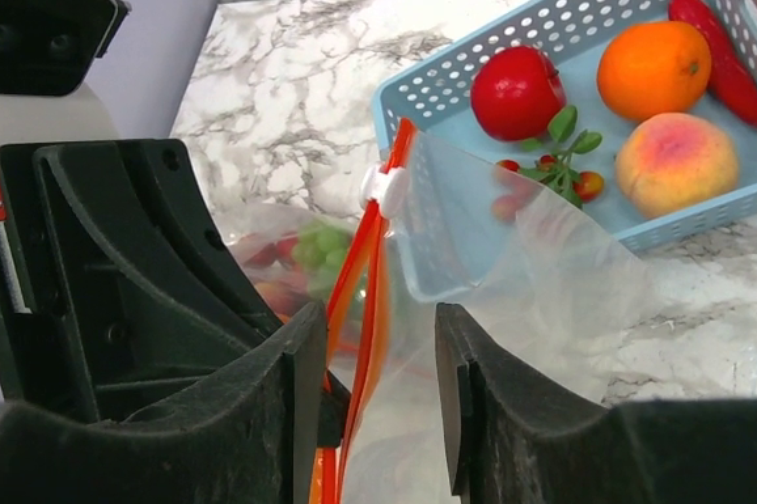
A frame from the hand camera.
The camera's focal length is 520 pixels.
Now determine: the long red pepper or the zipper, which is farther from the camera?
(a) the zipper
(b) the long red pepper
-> b
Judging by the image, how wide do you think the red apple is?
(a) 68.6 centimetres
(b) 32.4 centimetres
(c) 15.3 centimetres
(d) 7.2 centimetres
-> d
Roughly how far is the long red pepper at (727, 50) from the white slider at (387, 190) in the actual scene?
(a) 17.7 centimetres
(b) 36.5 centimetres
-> b
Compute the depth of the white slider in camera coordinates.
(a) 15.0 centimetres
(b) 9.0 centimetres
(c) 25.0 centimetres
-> a
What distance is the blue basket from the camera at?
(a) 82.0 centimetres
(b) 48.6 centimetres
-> b
